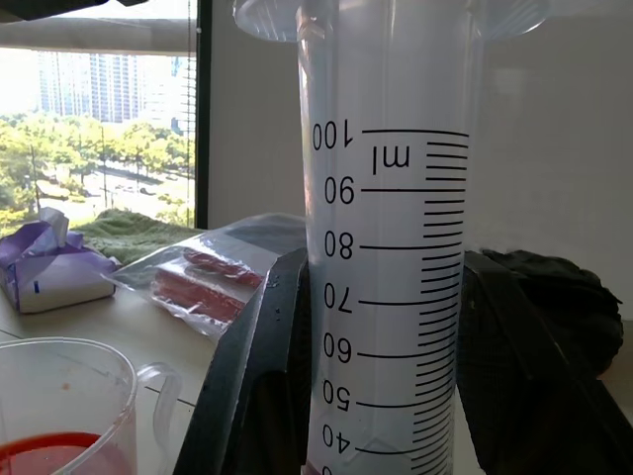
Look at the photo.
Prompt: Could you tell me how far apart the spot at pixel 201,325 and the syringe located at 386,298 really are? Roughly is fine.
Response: Around 0.35 m.

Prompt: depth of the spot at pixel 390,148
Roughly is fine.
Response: Around 0.07 m.

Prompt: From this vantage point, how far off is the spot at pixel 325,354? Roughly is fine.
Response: Around 0.08 m.

